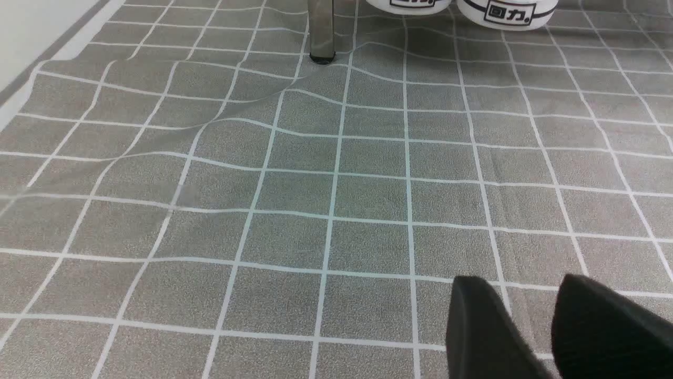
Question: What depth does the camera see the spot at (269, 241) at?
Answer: 27.0 centimetres

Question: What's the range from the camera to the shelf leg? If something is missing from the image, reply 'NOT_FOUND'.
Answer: 39.2 centimetres

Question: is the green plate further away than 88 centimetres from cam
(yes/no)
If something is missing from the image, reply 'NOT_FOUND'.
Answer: NOT_FOUND

